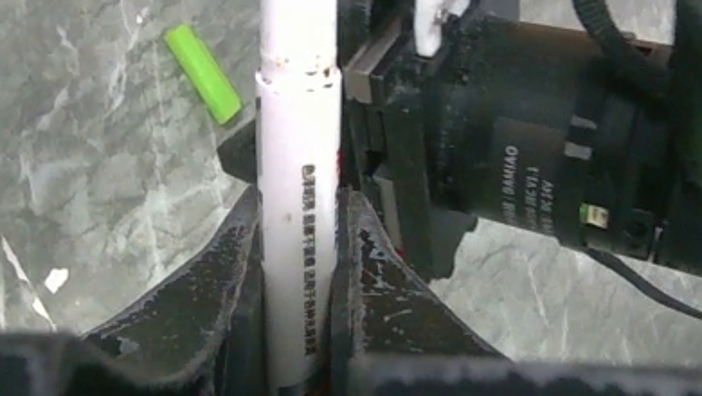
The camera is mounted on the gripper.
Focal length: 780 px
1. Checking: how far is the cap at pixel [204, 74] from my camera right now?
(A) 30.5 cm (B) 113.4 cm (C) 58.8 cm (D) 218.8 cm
A
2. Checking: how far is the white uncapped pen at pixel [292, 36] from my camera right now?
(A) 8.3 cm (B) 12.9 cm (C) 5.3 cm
A
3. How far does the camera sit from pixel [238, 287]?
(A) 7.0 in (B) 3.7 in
B
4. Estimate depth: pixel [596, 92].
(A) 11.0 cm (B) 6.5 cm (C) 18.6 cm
C
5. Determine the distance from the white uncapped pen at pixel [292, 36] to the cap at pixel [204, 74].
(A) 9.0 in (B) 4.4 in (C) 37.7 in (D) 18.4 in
A
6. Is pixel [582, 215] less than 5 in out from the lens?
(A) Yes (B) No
B
